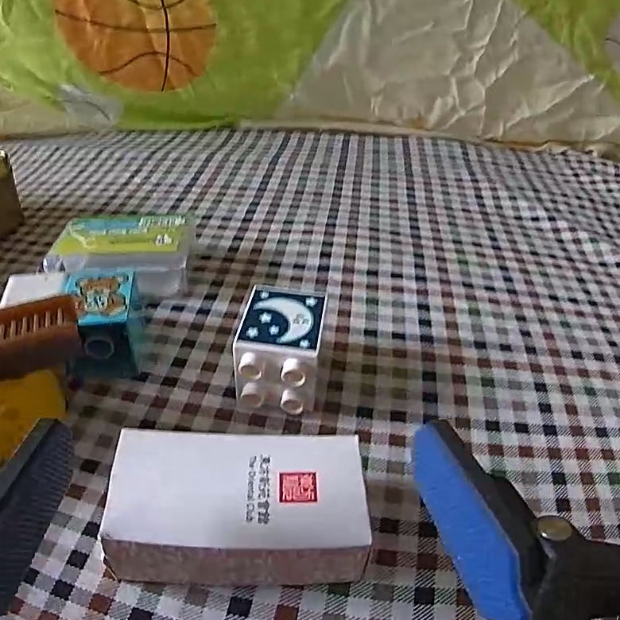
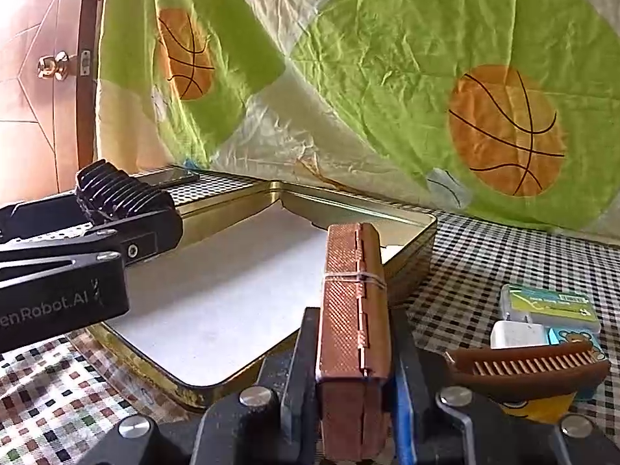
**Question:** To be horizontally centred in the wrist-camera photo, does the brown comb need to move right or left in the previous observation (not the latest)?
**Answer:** Right.

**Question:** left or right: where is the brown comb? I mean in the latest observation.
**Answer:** Right.

